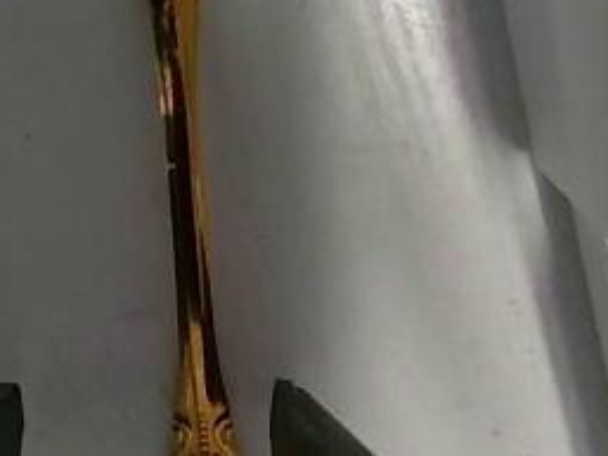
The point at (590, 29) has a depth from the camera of 99 mm.
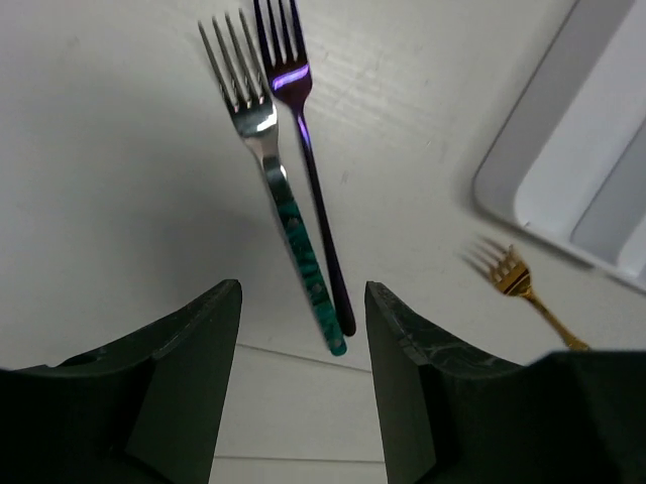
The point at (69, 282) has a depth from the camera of 234 mm.
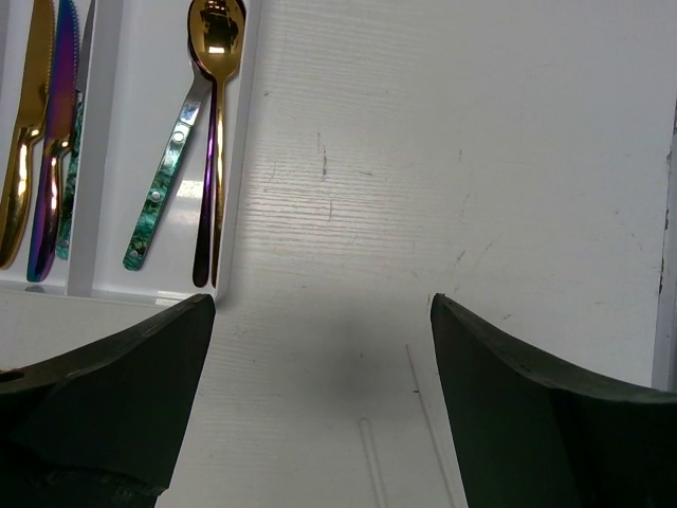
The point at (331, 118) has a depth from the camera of 316 mm.
